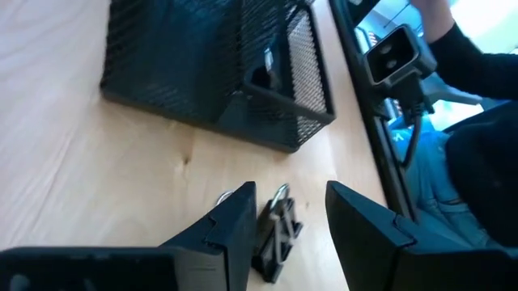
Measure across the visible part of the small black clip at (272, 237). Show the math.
Actual span ≈ 3.7 cm
Edges: (256, 270), (292, 198)
Span in the image = √((292 − 256)² + (270 − 198)²) = 80 px
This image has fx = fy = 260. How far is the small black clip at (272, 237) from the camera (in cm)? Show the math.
Distance from the camera = focal length × actual span / span in the image = 260 × 3.7 / 80 = 12.0 cm
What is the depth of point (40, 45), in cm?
11.6
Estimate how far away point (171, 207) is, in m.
0.112
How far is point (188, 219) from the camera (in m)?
0.114
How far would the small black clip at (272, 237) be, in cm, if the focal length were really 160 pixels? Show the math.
Distance from the camera = focal length × actual span / span in the image = 160 × 3.7 / 80 = 7.4 cm
